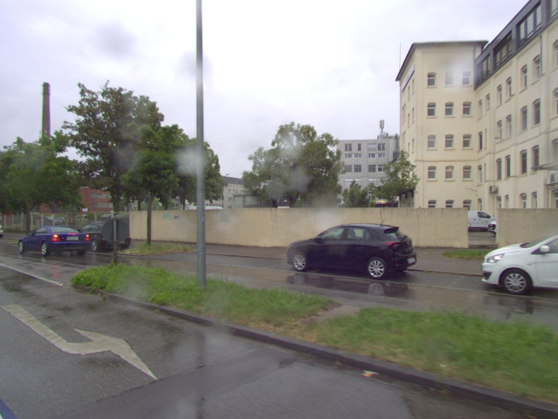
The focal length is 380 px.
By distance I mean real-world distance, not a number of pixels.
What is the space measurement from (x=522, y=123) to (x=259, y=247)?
28889 millimetres

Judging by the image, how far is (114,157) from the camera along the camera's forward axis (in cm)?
3231

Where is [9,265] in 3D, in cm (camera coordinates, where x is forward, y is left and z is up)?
(1282, 877, -178)

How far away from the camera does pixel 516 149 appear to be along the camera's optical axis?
34.0 m

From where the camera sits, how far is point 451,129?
1747 inches

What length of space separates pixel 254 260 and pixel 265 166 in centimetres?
905

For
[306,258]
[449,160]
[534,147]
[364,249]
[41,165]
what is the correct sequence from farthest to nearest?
[449,160]
[534,147]
[41,165]
[306,258]
[364,249]

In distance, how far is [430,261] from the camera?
41.6 ft

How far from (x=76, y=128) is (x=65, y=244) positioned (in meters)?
19.1

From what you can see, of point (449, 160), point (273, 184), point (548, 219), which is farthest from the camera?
point (449, 160)

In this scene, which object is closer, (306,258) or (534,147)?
(306,258)

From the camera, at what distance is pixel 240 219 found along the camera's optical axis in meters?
19.8

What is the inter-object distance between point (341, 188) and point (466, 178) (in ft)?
98.6

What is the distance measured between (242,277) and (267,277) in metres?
1.70

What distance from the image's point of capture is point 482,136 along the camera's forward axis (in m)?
42.2

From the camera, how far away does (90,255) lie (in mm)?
17247

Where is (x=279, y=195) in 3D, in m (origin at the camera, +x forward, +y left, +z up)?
(20.10, -0.01, 0.71)

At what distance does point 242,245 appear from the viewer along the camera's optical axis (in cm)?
1970

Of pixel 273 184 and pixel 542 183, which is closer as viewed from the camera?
pixel 273 184

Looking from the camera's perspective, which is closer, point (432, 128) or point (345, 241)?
point (345, 241)

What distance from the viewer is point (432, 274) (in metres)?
10.5

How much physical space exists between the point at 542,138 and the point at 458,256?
2266 cm

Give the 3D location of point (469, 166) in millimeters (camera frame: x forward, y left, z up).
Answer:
(44167, -22443, 4954)
